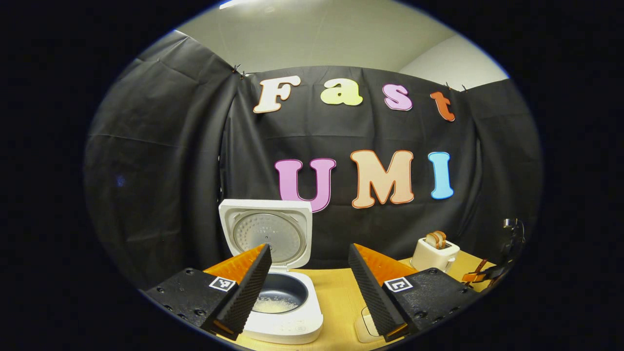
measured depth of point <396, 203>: 26 inches.
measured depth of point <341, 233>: 28 inches.
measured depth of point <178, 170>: 18 inches.
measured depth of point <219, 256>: 24 inches.
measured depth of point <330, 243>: 28 inches.
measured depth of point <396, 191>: 26 inches.
